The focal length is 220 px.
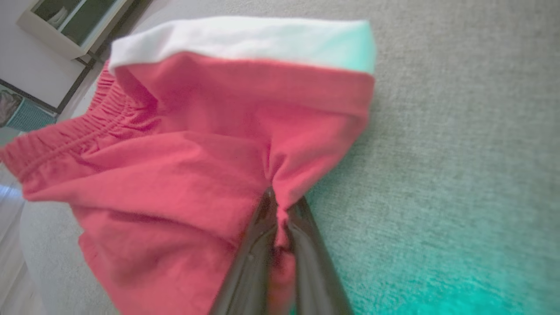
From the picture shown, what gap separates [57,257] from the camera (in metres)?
0.215

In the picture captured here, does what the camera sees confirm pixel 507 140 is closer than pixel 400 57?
Yes

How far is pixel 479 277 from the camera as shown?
0.065m

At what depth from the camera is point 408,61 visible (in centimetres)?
10.2

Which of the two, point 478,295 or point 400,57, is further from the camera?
point 400,57

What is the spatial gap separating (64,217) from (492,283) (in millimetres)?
358

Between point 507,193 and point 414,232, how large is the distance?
0.105ft

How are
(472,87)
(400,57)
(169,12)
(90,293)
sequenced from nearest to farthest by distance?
(472,87), (400,57), (90,293), (169,12)

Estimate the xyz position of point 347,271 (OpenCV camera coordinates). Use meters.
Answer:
(0.026, 0.037, 0.083)

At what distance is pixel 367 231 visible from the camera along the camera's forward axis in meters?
0.085

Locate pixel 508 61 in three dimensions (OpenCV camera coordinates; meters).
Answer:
(0.093, -0.046, 0.082)

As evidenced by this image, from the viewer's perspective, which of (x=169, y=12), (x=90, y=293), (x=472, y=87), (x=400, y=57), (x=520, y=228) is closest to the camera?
(x=520, y=228)

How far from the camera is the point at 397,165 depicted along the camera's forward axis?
0.088m

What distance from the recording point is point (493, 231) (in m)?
0.067

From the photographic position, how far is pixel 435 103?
89 mm

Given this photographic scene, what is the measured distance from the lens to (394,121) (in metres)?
0.095

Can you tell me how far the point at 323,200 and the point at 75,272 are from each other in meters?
0.238

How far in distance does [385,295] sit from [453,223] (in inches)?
1.36

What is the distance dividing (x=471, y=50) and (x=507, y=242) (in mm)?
81

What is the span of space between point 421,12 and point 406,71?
0.134 feet

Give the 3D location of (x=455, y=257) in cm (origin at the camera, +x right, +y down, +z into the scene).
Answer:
(5.8, 2.7, 7.0)

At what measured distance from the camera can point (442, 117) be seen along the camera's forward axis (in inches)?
3.39

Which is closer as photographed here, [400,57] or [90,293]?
[400,57]
